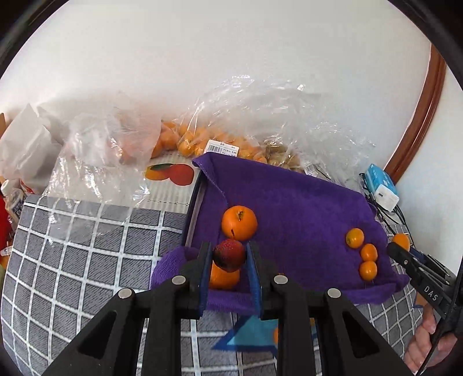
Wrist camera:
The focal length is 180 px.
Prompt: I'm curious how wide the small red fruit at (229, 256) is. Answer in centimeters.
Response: 2 cm

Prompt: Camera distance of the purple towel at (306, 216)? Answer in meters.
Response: 0.27 m

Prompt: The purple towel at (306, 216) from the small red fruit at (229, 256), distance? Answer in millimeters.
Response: 200 mm

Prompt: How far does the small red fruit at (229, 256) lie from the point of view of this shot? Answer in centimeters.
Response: 11 cm

